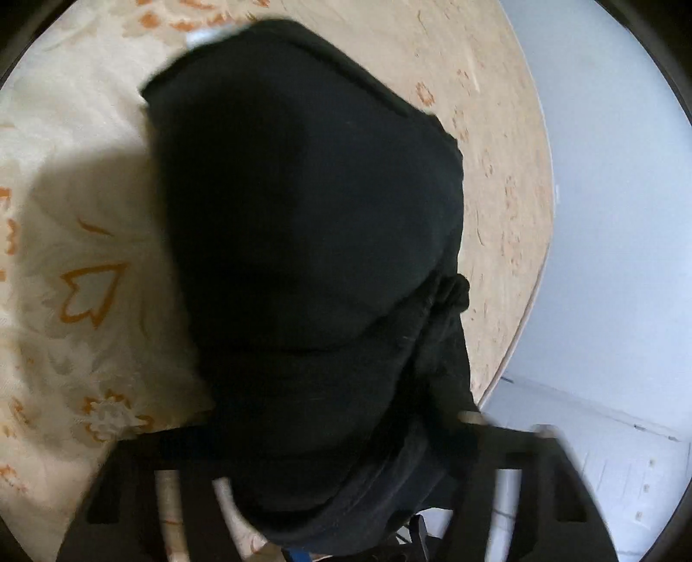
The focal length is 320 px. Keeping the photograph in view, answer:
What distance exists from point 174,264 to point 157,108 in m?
0.054

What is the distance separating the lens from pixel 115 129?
73mm

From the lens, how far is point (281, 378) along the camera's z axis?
0.075m

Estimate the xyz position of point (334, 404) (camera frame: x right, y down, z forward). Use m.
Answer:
(-0.004, 0.029, 0.078)

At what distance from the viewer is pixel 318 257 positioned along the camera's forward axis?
3.06 inches

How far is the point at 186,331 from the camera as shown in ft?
0.349

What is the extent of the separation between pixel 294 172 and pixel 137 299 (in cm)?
7.1

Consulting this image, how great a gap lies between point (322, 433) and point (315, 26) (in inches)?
6.31

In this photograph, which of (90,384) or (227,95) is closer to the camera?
(227,95)

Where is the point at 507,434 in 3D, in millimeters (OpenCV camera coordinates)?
(39, 35, 66)

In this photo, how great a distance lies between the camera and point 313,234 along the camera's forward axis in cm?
7.7

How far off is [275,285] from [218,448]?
44mm

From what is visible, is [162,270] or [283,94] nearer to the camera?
[283,94]

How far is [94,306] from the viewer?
0.268 feet

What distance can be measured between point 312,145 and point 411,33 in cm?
15.4

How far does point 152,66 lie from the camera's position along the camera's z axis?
0.072m

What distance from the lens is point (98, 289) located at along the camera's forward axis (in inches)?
3.22

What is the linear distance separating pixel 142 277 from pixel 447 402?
10.5 centimetres

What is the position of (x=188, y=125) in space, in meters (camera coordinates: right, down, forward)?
(-0.040, -0.041, 0.063)

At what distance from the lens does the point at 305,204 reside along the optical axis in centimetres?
7.4
